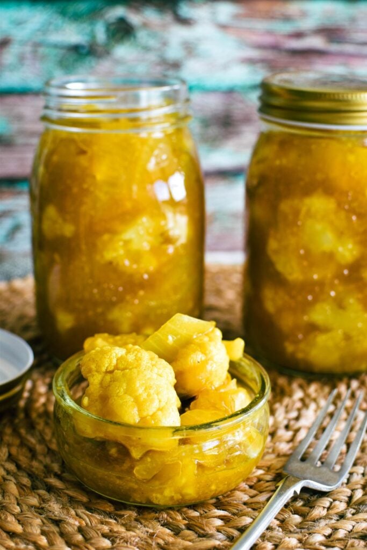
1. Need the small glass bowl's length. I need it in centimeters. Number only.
9.7
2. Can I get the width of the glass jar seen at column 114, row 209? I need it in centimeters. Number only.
9.8
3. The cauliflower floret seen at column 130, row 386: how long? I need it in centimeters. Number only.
5.0
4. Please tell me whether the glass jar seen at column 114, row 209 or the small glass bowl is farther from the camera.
glass jar
